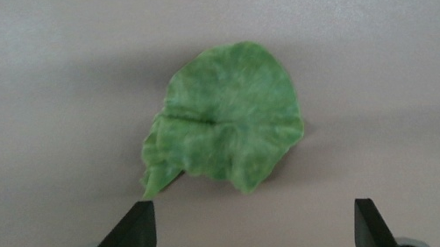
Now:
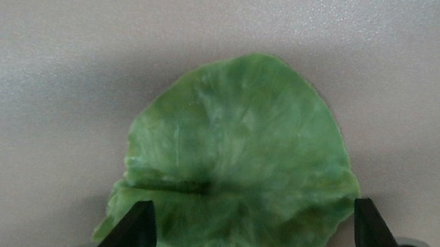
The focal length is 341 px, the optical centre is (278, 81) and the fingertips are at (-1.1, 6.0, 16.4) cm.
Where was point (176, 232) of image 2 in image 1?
[194, 145]
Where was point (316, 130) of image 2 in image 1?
[280, 90]
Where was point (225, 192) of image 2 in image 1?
[224, 122]
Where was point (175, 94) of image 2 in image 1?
[198, 62]
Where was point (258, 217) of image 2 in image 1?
[242, 138]
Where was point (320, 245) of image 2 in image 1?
[278, 157]
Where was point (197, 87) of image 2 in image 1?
[211, 59]
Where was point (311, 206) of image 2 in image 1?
[274, 133]
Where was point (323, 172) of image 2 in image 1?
[283, 115]
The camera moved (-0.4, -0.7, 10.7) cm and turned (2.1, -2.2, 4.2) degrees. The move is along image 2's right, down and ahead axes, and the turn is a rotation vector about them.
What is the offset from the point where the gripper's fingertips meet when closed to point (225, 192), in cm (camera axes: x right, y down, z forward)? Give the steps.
In image 1: (224, 122)
Lens distortion: small
With the camera's turn undone = (224, 122) rotated by (-2.1, 2.2, -4.2) degrees = (241, 138)
Shift in y = 138 - 192 = -54 px
Pixels from centre = 138 - 81 = 57 px
Depth = (focal length × move down - pixels from centre × move ahead) / shift = (341 × (-0.7) - 57 × 10.7) / (-54) = (-238.7 - 609.9) / (-54) = -848.6 / (-54) = 15.7 cm
Right of the camera = (x - centre x) × depth / focal length = (225 - 278) × 15.7 / 341 = -2.4 cm
Down from the camera = (y - centre y) × depth / focal length = (192 - 81) × 15.7 / 341 = 5.1 cm
From the fingertips = (right, down, depth) - fingertips = (-2.4, 5.1, 15.7) - (-1.1, 6.0, 16.4) = (-1.3, -0.9, -0.7) cm
Would the fingertips close on that exact spot? yes
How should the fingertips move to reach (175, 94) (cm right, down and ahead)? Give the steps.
In image 1: (198, 62)
Lens distortion: small
With the camera's turn undone = (198, 62) rotated by (-2.1, 2.2, -4.2) degrees = (211, 80)
Shift in x = 211 - 175 = 36 px
Pixels from centre = 211 - 278 = -67 px
Depth = (focal length × move right - pixels from centre × move ahead) / shift = (341 × (-0.4) - (-67) × 10.7) / 36 = (-136.4 - (-716.9)) / 36 = 580.5 / 36 = 16.1 cm
Right of the camera = (x - centre x) × depth / focal length = (175 - 278) × 16.1 / 341 = -4.9 cm
Down from the camera = (y - centre y) × depth / focal length = (94 - 81) × 16.1 / 341 = 0.6 cm
From the fingertips = (right, down, depth) - fingertips = (-4.9, 0.6, 16.1) - (-1.1, 6.0, 16.4) = (-3.8, -5.4, -0.3) cm
Would the fingertips close on that exact spot? no
